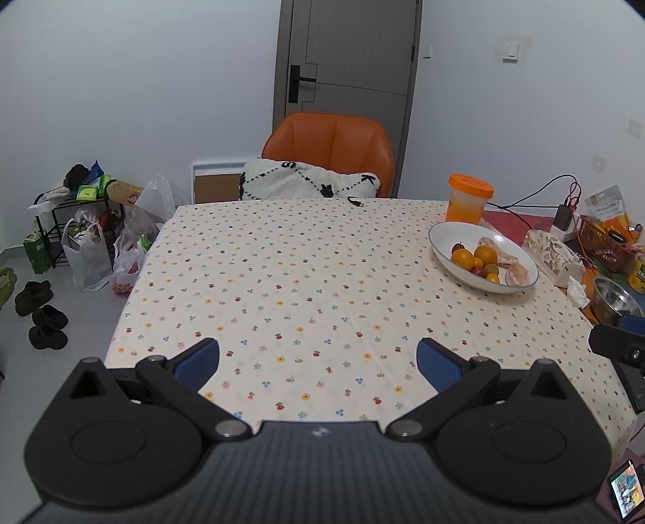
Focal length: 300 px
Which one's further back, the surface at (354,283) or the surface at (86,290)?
the surface at (86,290)
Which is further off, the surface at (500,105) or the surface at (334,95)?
the surface at (334,95)
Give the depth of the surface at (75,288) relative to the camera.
1.36 m
